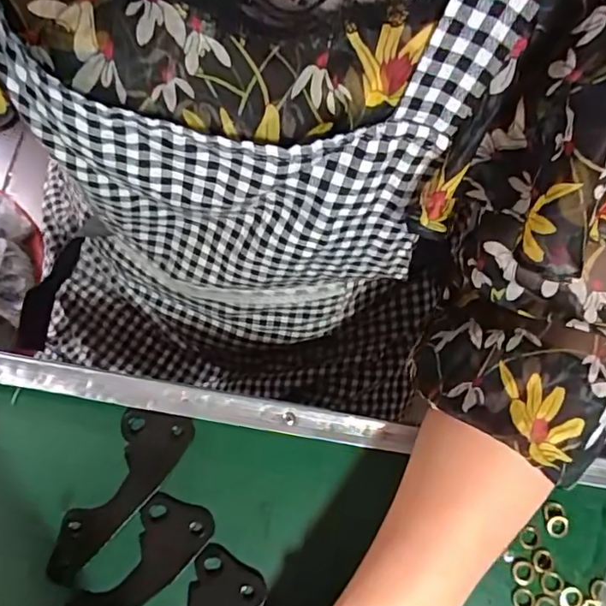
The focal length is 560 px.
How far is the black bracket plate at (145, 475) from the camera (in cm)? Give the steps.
Edges: (166, 414), (65, 586)
Actual size ≈ 11.5 cm
Apparent size = √((166 - 65)² + (586 - 414)²) = 199 px
Depth = focal length × actual size / apparent size = 560 × 11.5 / 199 = 32.4 cm
